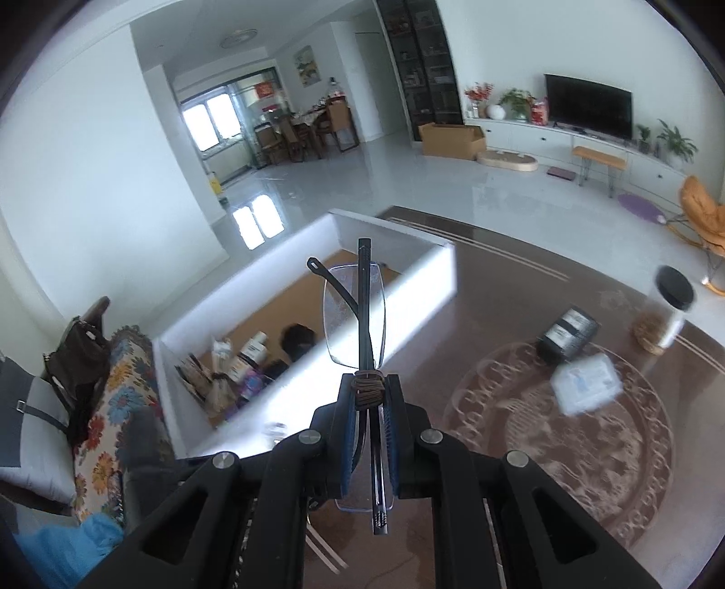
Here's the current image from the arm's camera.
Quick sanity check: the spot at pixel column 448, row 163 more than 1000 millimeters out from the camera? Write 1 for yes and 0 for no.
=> 1
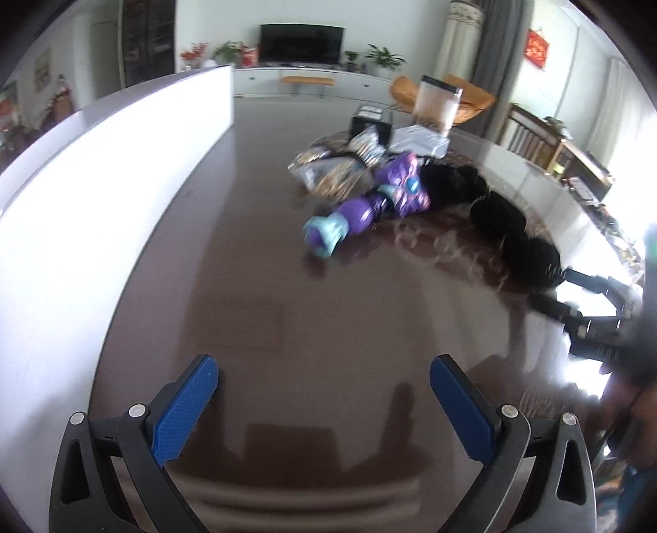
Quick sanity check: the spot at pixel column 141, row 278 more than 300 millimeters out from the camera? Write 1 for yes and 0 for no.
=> 0
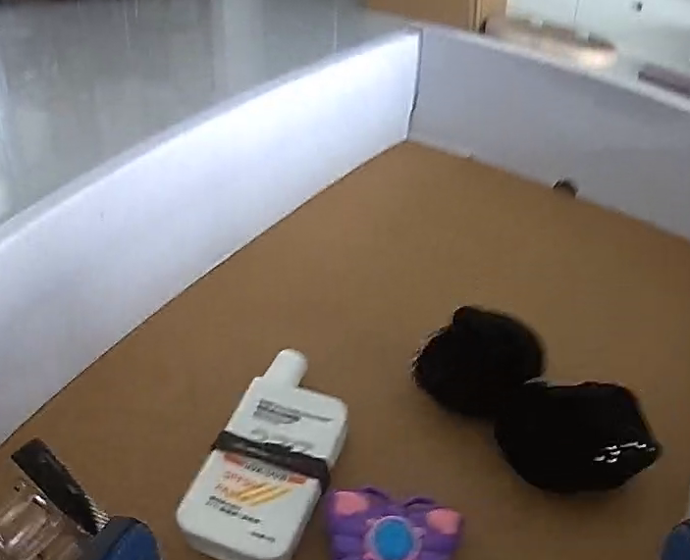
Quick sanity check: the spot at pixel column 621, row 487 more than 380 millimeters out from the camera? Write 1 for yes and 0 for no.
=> 0
